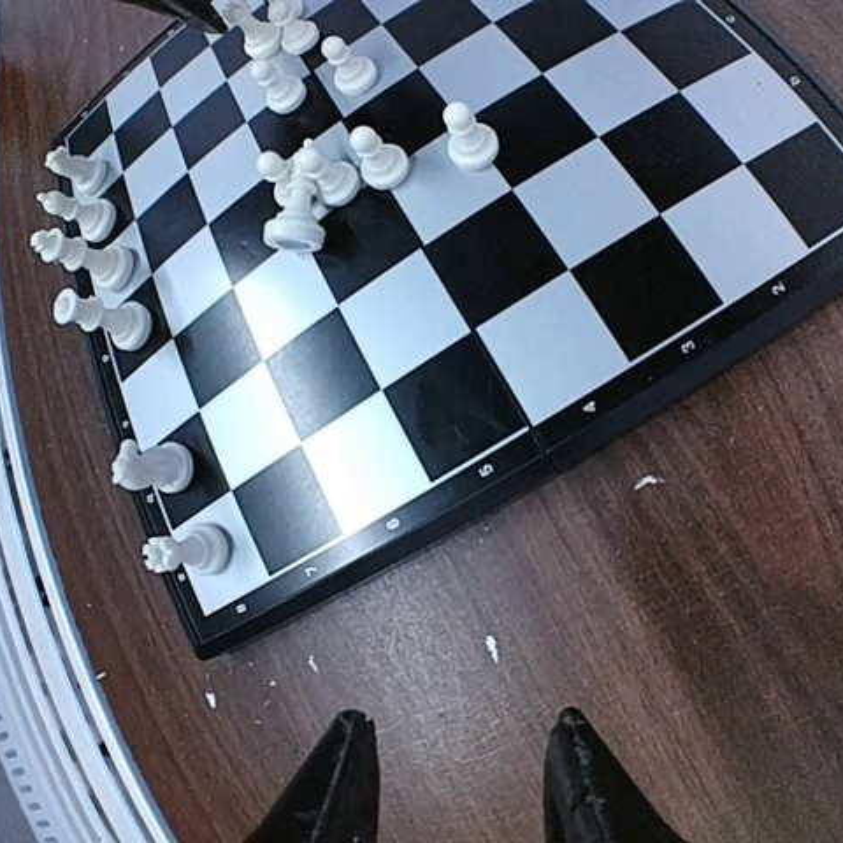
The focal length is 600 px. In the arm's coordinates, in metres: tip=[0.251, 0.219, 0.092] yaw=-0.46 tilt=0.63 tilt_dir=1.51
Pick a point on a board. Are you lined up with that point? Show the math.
Board: at (680, 197)
Spot straight below the gripper: (534, 637)
Error right in the picture: about 0.051 m
Error up in the picture: about 0.125 m
Picture right, in the arm's axes = (cos(yaw), sin(yaw)) = (cos(-0.46), sin(-0.46)) = (0.896, -0.444)
Picture up, in the arm's axes = (-sin(yaw), cos(yaw)) = (0.444, 0.896)
Move = error right * picture right + error up * picture up = 0.051 * (0.896, -0.444) + 0.125 * (0.444, 0.896) = (0.101, 0.089) m
New position = tip + move = (0.251, 0.219) + (0.101, 0.089) = (0.352, 0.308) m
Length of the move = sqrt(0.101^2 + 0.089^2) = 0.135 m
Lined up (within 0.02 m)? 0.135 >= 0.02, so no
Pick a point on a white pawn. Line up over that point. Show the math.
White pawn: at (473, 141)
Spot straight below the gripper: (534, 637)
Error right in the picture: about -0.007 m
Error up in the picture: about 0.147 m
Picture right, in the arm's axes = (cos(yaw), sin(yaw)) = (cos(-0.46), sin(-0.46)) = (0.896, -0.444)
Picture up, in the arm's axes = (-sin(yaw), cos(yaw)) = (0.444, 0.896)
Move = error right * picture right + error up * picture up = -0.007 * (0.896, -0.444) + 0.147 * (0.444, 0.896) = (0.059, 0.135) m
New position = tip + move = (0.251, 0.219) + (0.059, 0.135) = (0.310, 0.354) m
Length of the move = sqrt(0.059^2 + 0.135^2) = 0.147 m
Lined up before moving (within 0.02 m)? 0.147 >= 0.02, so no
